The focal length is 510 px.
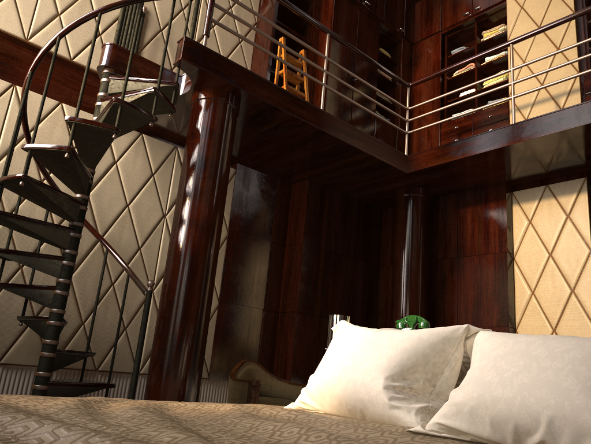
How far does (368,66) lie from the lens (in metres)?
5.27

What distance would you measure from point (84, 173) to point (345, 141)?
6.23 feet

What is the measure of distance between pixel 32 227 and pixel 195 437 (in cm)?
248

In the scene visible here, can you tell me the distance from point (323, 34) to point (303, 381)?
327cm

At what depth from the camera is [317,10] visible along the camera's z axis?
517 cm

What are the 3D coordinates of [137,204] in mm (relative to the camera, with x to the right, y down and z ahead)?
(-1186, -127, 3831)

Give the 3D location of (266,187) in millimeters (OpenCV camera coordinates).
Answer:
(-262, -315, 4689)

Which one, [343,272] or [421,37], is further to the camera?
[421,37]

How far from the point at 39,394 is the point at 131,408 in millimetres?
1972

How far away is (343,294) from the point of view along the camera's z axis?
4.79 meters

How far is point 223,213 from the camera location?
3237mm

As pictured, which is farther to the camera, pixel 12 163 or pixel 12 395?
pixel 12 163

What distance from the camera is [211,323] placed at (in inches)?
161

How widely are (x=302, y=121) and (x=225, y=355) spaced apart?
1952 mm

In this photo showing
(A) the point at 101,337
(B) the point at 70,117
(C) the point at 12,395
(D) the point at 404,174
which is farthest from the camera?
(D) the point at 404,174

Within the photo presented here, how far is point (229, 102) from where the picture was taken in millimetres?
3349

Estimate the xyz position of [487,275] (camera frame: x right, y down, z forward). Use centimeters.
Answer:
(161, 45, 429)

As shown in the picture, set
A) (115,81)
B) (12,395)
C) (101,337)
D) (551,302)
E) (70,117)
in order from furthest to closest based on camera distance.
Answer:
1. (551,302)
2. (101,337)
3. (115,81)
4. (70,117)
5. (12,395)

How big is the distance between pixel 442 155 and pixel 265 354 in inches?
87.8

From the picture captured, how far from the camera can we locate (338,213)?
491 centimetres

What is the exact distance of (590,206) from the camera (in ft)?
12.9

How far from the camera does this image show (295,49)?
5176mm

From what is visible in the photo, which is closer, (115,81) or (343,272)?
(115,81)
